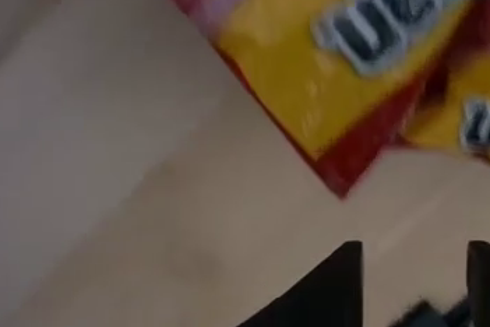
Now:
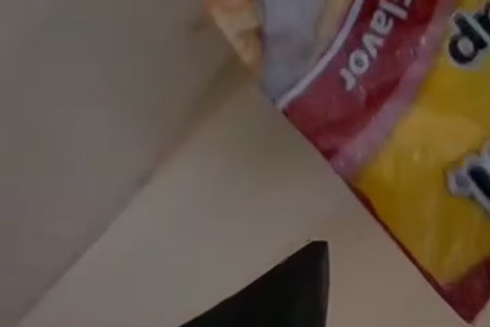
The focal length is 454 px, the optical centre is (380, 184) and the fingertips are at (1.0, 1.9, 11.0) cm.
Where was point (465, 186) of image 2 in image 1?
[330, 38]
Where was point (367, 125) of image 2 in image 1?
out of view
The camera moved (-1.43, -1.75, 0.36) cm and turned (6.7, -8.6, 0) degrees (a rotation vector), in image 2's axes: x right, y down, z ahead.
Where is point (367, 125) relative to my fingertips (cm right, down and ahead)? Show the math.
Match in image 1: out of view, so can't triangulate
Estimated depth ≈ 9.8 cm
Right of the camera = (x − centre x) × depth ÷ focal length = (367 − 380) × 9.8 ÷ 454 = -0.3 cm
Down from the camera = (y − centre y) × depth ÷ focal length = (125 − 184) × 9.8 ÷ 454 = -1.3 cm
From the fingertips = (right, down, depth) − fingertips = (-0.3, -1.3, 9.8) − (1.0, 1.9, 11.0) = (-1.3, -3.2, -1.2) cm
Is that point where the fingertips would close? no
